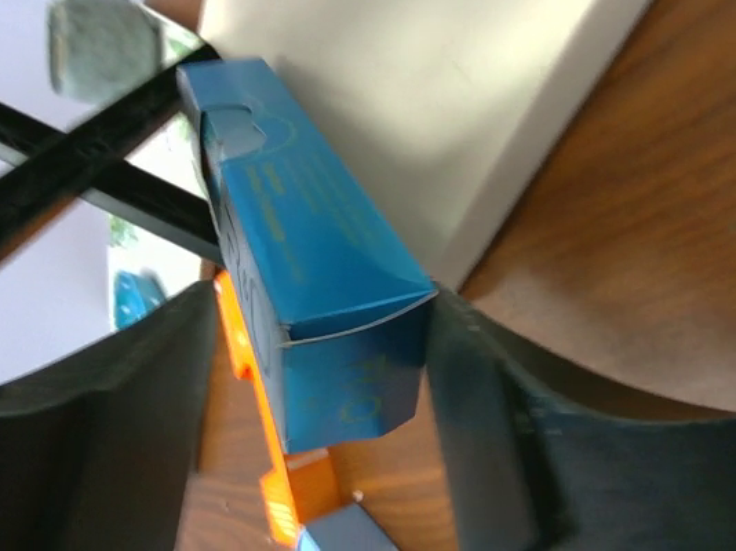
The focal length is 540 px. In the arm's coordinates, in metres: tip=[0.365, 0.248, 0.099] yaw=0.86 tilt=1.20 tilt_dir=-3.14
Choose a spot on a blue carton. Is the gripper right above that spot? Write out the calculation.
Blue carton: pixel (334, 295)
Spot straight below the gripper: (314, 294)
Gap right in the picture ≈ 0.023 m
Gap up in the picture ≈ 0.005 m
Picture right, in the arm's axes = (cos(yaw), sin(yaw)) = (cos(0.86), sin(0.86)) = (0.652, 0.758)
Picture up, in the arm's axes = (-sin(yaw), cos(yaw)) = (-0.758, 0.652)
Move = gap right · picture right + gap up · picture up = 0.023 · (0.652, 0.758) + 0.005 · (-0.758, 0.652) = (0.011, 0.021) m
Goal = tip + move = (0.365, 0.248) + (0.011, 0.021) = (0.376, 0.269) m
Length of the move = √(0.011² + 0.021²) = 0.024 m
Lined up (within 0.02 m)? 0.024 ≥ 0.02, so no
